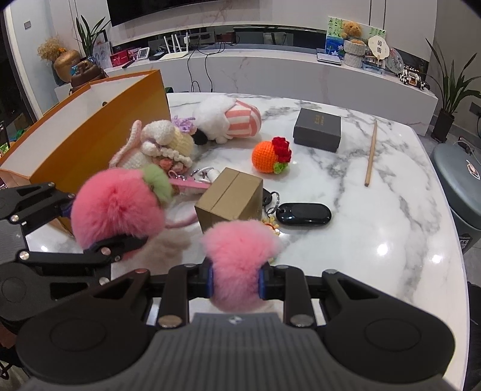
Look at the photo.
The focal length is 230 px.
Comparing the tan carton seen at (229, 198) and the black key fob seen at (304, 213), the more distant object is the black key fob.
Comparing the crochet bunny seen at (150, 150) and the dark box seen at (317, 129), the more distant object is the dark box.
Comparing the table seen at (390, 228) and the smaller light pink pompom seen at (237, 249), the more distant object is the table.
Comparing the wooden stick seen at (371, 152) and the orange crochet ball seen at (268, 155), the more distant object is the wooden stick.
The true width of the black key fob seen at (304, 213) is 2.7 centimeters.
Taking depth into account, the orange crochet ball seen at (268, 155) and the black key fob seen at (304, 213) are 8.7 centimeters apart.
